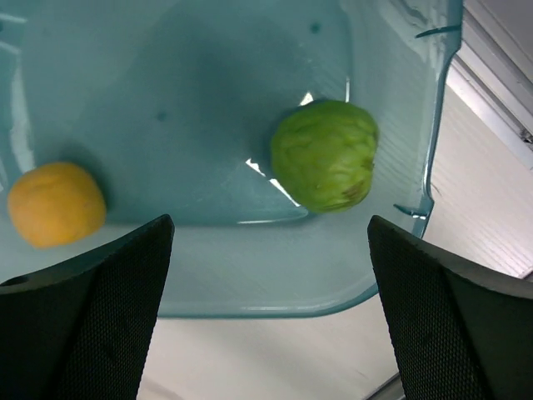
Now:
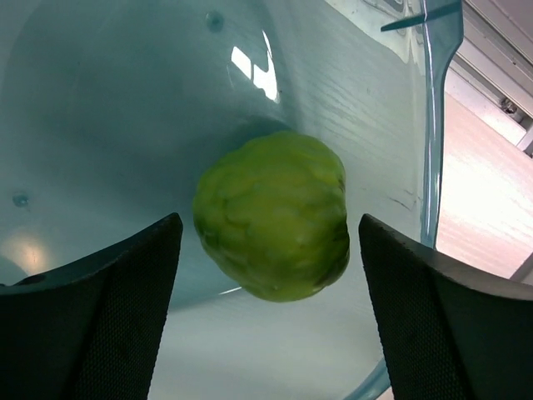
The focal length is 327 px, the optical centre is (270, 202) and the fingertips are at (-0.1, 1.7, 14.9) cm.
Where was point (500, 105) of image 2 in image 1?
[520, 135]
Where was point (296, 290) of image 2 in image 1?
[331, 192]
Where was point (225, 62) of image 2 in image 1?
[315, 55]
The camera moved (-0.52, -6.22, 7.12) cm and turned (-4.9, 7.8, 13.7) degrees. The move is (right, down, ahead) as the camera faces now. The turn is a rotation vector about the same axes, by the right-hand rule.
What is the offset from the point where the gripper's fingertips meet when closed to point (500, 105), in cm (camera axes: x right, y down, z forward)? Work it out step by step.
Same point in image 1: (520, 135)
Lens distortion: small
Without the rotation = (520, 135) rotated by (4.9, -7.8, -13.7) degrees = (438, 63)
Shift in x = 438 - 500 = -62 px
Pixels from centre = 438 - 270 = 168 px
Depth = (focal length · move right - pixels from centre · move ahead) / shift = (327 · (-0.52) - 168 · 7.12) / (-62) = (-170.04 - 1196.16) / (-62) = -1366.2 / (-62) = 22.0 cm
Right of the camera ≈ 15.7 cm
Down from the camera ≈ -6.6 cm
Offset = (right, down, depth) - fingertips = (15.7, -6.6, 22.0) - (-0.1, 1.7, 14.9) = (15.8, -8.3, 7.1) cm
Between the fingers? no
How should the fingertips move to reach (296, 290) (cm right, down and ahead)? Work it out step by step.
Same point in image 1: (331, 192)
Lens distortion: small
Without the rotation = (331, 192) rotated by (4.9, -7.8, -13.7) degrees = (279, 156)
Shift in y = 156 - 290 = -134 px
Pixels from centre = 156 - 202 = -46 px
Depth = (focal length · move down - pixels from centre · move ahead) / shift = (327 · (-6.22) - (-46) · 7.12) / (-134) = (-2033.94 - (-327.52)) / (-134) = -1706.42 / (-134) = 12.7 cm
Right of the camera = (x - centre x) · depth / focal length = (296 - 270) · 12.7 / 327 = 1.0 cm
Down from the camera = (y - centre y) · depth / focal length = (290 - 202) · 12.7 / 327 = 3.4 cm
Offset = (right, down, depth) - fingertips = (1.0, 3.4, 12.7) - (-0.1, 1.7, 14.9) = (1.1, 1.7, -2.2) cm
Between the fingers? maybe
